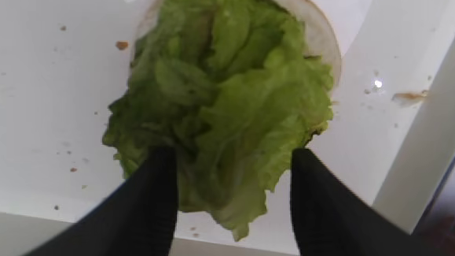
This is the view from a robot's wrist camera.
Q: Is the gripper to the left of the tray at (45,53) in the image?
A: Nope
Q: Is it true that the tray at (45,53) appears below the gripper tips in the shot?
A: Nope
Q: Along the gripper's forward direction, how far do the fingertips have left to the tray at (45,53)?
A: 5.7 centimeters
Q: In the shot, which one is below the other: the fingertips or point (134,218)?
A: Point (134,218)
